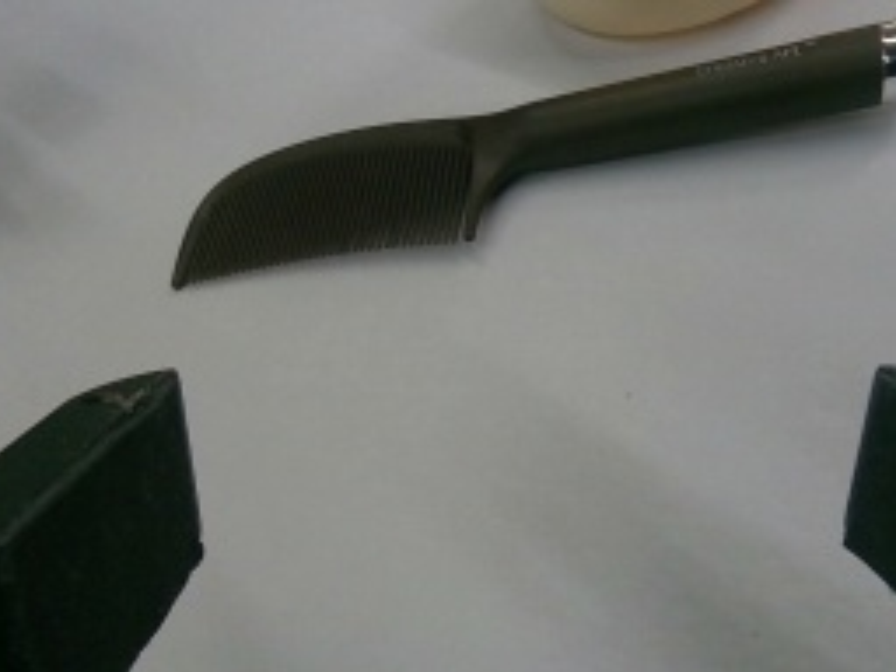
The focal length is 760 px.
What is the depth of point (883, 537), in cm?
9.4
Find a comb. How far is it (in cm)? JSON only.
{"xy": [379, 187], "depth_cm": 22.9}
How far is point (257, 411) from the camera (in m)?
0.206
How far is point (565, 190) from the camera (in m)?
0.214
